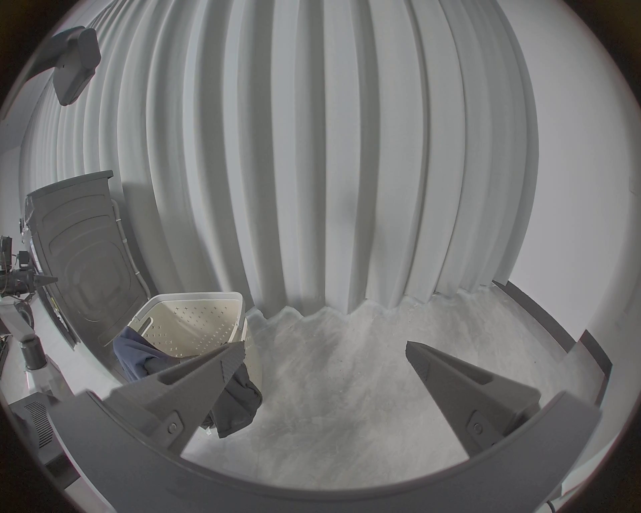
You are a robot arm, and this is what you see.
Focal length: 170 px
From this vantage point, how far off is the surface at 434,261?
779 millimetres
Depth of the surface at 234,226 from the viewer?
700 millimetres
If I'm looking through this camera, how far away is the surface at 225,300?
504 millimetres
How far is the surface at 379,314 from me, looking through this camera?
875 millimetres
